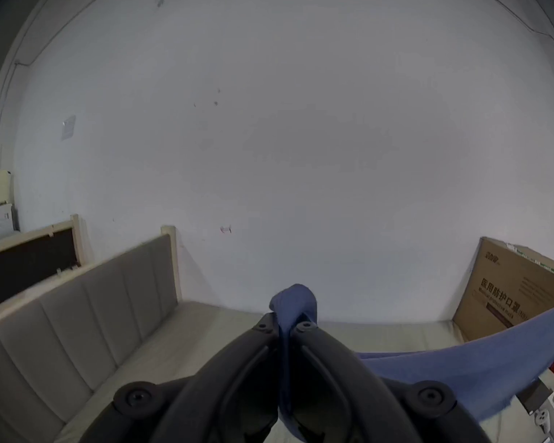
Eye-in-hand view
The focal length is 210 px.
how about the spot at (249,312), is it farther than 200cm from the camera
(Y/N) N.
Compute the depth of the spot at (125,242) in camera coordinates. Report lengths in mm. I'd say 948mm.
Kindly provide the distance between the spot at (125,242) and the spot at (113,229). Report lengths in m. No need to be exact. approx 0.12m
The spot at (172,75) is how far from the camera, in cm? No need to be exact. It's roughly 76cm from the lens.
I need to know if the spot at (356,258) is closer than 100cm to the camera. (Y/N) Y.
